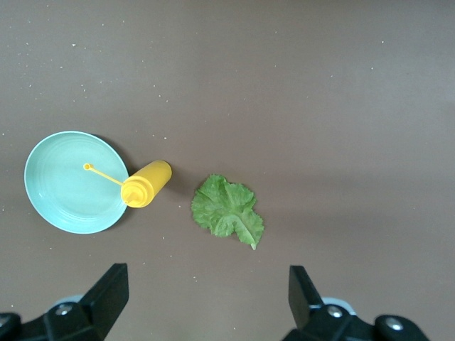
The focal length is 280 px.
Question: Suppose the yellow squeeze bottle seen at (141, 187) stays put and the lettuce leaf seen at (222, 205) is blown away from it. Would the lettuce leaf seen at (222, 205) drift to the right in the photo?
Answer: yes

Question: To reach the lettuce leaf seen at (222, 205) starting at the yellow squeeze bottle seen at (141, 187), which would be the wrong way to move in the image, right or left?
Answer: left

